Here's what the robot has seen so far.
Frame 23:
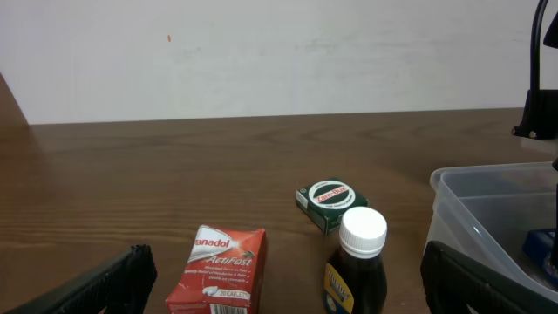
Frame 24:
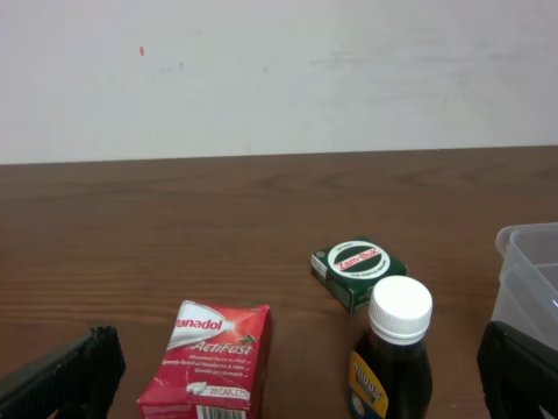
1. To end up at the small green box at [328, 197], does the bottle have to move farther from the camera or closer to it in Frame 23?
Farther
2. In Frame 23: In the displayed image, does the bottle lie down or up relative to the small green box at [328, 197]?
Down
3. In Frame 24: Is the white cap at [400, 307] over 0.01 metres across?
Yes
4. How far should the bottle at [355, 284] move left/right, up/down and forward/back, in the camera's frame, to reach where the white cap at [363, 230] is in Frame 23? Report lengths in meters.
0.001 metres to the right / 0.042 metres up / 0.016 metres back
